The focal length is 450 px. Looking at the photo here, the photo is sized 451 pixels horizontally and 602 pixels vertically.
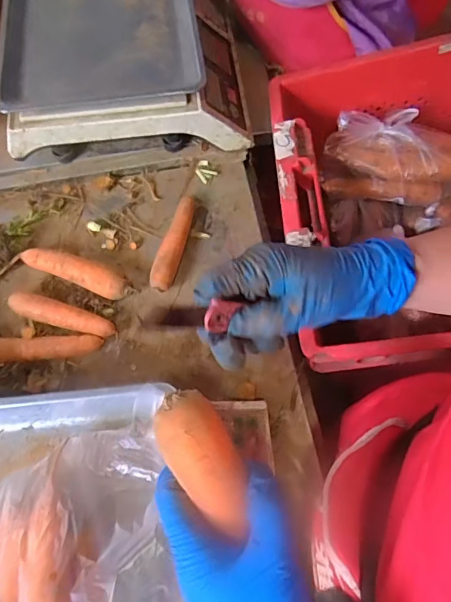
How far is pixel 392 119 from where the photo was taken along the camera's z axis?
67.4 centimetres

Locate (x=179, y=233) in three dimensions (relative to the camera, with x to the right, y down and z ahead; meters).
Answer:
(-0.058, -0.086, 0.568)

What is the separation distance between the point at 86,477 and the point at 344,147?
568 mm

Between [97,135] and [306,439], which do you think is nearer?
[306,439]

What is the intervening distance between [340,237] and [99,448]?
0.50 metres

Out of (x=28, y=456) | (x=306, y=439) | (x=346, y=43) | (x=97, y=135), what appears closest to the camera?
(x=28, y=456)

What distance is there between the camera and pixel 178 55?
0.54 metres

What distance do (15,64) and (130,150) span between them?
17.4 centimetres

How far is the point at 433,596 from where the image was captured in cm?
21.9

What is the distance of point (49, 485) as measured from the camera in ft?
1.16

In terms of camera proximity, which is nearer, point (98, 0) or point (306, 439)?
point (306, 439)

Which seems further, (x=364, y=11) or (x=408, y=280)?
(x=364, y=11)

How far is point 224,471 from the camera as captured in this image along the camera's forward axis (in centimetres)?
25.1

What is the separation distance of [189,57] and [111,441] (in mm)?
444

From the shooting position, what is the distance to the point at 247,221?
615 mm

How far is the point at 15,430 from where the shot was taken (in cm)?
42.4

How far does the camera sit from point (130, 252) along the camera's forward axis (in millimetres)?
587

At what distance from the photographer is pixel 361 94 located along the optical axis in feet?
2.22

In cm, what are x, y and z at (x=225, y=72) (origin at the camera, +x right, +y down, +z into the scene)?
(0.0, -32.5, 62.7)

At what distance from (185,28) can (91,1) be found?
15.7 centimetres

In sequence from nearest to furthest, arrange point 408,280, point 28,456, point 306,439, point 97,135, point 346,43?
point 408,280, point 28,456, point 306,439, point 97,135, point 346,43

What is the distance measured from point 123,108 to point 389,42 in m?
0.40

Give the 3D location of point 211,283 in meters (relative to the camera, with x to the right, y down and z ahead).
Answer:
(-0.009, -0.011, 0.287)
